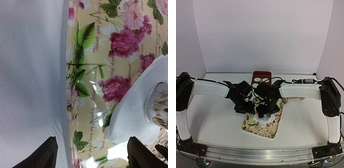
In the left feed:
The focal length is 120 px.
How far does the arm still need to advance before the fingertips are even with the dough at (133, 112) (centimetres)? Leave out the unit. 4.0
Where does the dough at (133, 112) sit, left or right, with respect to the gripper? right
